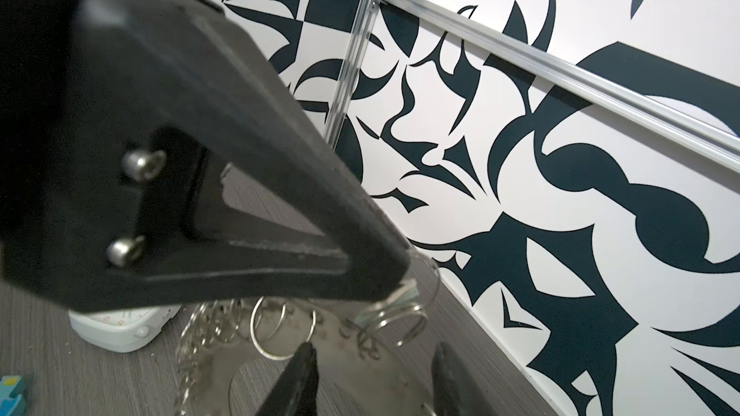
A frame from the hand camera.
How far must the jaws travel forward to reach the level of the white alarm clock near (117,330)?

16.6 cm.

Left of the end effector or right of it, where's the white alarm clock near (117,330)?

Left.

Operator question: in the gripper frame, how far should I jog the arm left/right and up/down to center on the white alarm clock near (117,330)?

Left: 27.0 cm, down: 19.3 cm.

